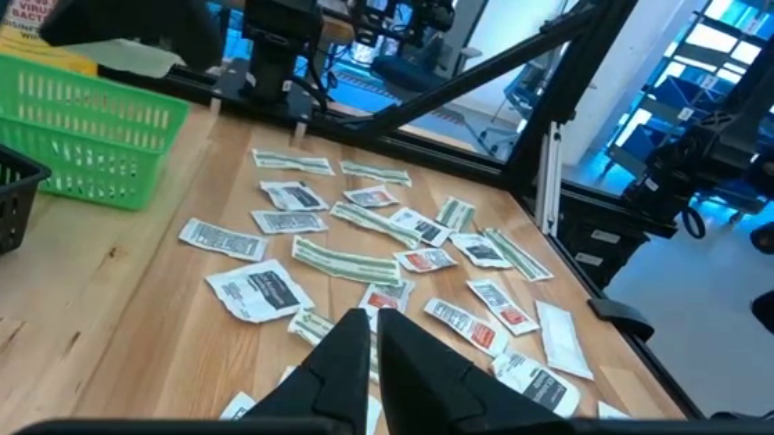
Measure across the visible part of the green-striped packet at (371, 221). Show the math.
Physical span ~ 8.9 cm
Edges: (334, 205), (419, 242)
Span in pixels = sqrt((419 - 334)**2 + (242 - 205)**2) = 93 px
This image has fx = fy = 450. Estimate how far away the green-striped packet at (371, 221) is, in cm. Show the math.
Distance = focal length * physical span / span in pixels = 450 * 8.9 / 93 = 43.1 cm
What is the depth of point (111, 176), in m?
0.31
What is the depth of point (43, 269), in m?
0.26
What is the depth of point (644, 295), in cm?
227.7
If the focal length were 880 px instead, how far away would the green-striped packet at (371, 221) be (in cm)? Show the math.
Distance = focal length * physical span / span in pixels = 880 * 8.9 / 93 = 84.2 cm
